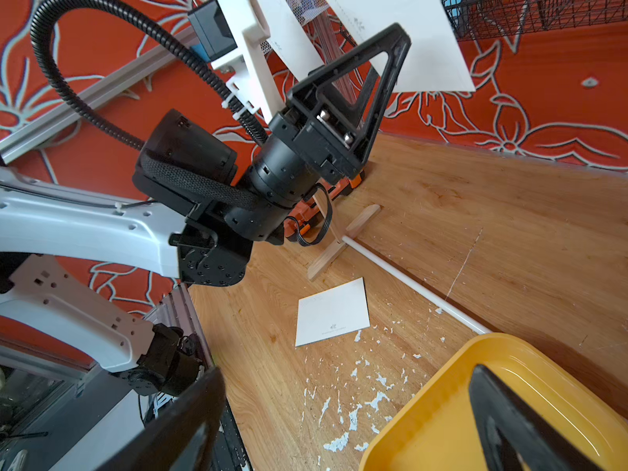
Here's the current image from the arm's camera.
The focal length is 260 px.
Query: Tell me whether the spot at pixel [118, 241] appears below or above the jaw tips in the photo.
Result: above
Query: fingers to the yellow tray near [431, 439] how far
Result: 315 millimetres
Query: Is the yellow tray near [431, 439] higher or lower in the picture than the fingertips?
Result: lower
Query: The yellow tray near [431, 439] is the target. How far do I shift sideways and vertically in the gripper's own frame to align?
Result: right: 101 millimetres, then down: 273 millimetres
